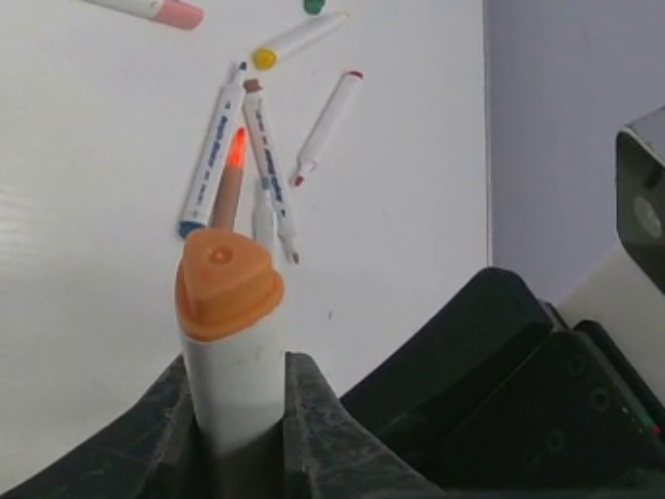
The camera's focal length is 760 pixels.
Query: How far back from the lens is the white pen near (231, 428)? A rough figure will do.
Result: 11 cm
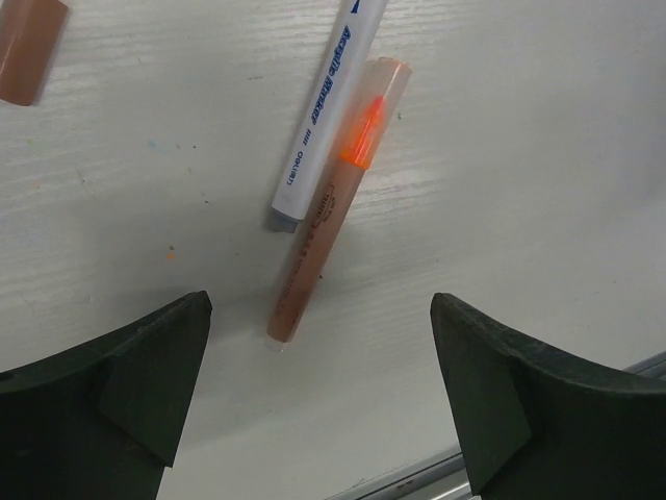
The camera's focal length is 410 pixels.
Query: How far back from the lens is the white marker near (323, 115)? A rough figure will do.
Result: 14 cm
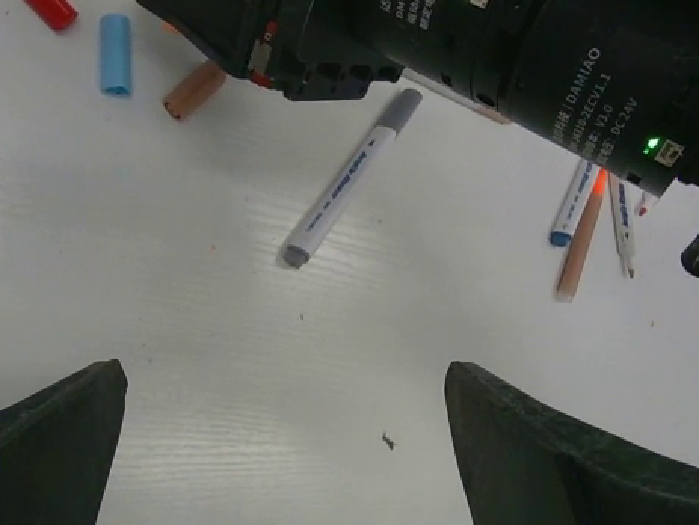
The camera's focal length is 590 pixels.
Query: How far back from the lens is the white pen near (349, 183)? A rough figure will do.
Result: 31 cm
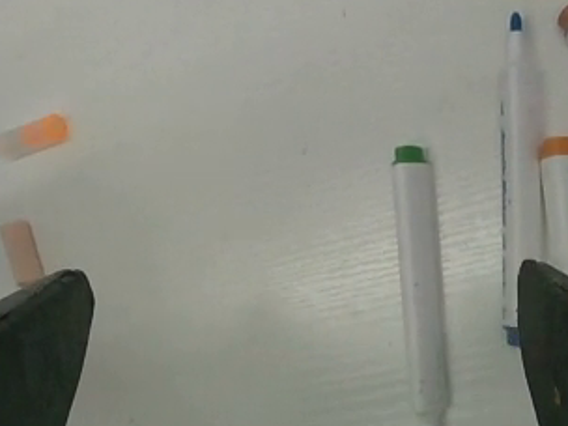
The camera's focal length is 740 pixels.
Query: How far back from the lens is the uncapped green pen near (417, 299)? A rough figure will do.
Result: 26 cm
